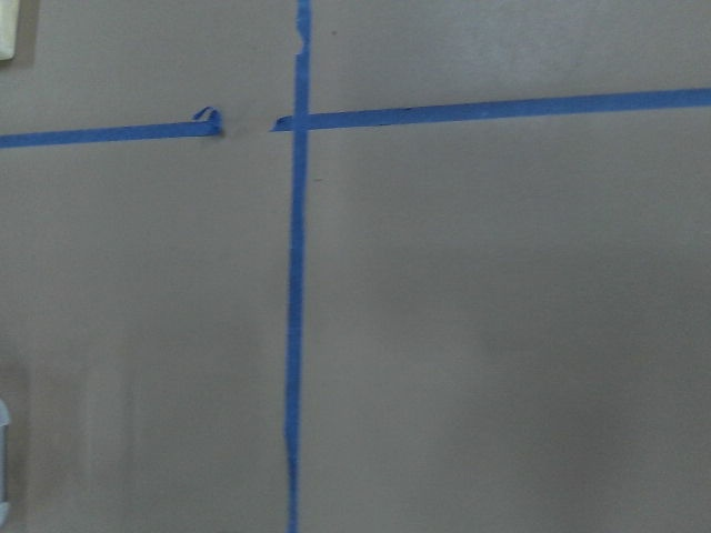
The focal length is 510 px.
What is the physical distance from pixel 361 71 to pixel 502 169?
0.108 m

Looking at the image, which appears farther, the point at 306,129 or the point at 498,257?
the point at 306,129

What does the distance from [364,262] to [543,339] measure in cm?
11.1

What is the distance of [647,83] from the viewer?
286 mm

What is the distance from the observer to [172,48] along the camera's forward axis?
356 millimetres

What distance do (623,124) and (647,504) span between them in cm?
20.5

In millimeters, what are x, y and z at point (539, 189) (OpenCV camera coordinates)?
(104, -43, 294)

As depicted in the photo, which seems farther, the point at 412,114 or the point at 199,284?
the point at 199,284

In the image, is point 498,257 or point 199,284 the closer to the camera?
point 498,257

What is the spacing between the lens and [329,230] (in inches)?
12.60

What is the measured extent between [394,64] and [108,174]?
0.211 metres

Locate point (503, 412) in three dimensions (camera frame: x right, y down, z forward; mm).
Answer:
(83, 83, 289)

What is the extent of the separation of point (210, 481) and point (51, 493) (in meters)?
0.120

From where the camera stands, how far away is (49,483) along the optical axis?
0.350 meters

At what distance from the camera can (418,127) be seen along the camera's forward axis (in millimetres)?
313

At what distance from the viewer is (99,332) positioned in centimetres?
35.1

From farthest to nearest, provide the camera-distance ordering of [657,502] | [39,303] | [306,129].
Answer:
[39,303], [306,129], [657,502]

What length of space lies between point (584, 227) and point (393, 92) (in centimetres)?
13.8

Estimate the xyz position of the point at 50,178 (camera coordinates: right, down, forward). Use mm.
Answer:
(-221, -63, 370)

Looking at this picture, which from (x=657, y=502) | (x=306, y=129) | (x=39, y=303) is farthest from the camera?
(x=39, y=303)

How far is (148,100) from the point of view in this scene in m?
0.357

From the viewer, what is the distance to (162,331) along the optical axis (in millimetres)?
340

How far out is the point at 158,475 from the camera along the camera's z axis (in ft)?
1.091
